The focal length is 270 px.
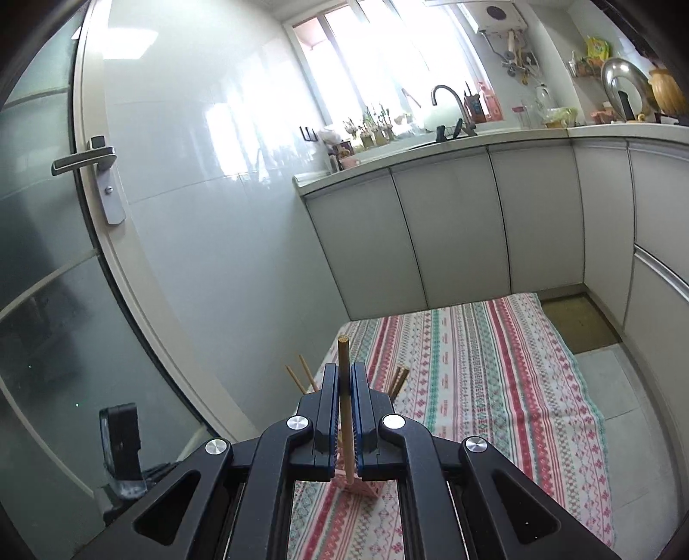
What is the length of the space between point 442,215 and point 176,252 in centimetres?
93.6

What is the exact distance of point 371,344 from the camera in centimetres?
71.1

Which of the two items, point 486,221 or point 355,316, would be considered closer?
point 486,221

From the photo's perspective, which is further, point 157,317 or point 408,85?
point 408,85

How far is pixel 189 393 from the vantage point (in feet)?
1.291

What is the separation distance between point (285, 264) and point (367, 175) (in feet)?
1.597

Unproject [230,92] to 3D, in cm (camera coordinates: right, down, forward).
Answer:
(-43.9, -80.1, 69.9)

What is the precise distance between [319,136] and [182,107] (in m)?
0.989

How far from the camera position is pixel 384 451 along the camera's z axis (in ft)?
0.226

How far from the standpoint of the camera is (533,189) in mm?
790

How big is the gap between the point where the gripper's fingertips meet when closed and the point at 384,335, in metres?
0.608

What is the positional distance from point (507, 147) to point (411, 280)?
2.362ft

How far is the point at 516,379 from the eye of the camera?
0.424m

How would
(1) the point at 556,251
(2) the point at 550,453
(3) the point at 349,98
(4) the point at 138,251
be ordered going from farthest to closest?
(3) the point at 349,98, (1) the point at 556,251, (4) the point at 138,251, (2) the point at 550,453

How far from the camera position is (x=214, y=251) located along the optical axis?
64.9 cm

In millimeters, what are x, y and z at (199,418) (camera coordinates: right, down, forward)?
(-276, 216, 412)

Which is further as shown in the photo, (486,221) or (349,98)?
(349,98)

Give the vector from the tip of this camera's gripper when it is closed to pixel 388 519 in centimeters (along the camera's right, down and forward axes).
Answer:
(6.1, 27.9, 16.0)

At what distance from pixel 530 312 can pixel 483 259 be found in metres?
0.503

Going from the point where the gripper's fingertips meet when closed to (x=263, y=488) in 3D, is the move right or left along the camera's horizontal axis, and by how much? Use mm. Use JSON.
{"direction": "left", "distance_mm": 20}

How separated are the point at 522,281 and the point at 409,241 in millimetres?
550

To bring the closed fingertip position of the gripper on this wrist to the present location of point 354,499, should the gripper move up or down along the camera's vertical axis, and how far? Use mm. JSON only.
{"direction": "down", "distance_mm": 274}

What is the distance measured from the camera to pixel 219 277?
25.87 inches

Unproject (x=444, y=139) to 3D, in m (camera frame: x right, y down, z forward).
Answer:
(0.391, -0.647, 0.855)

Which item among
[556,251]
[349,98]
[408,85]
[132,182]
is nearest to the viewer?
[132,182]

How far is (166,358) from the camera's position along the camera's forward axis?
367 millimetres

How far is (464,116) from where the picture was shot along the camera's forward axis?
102.8 cm
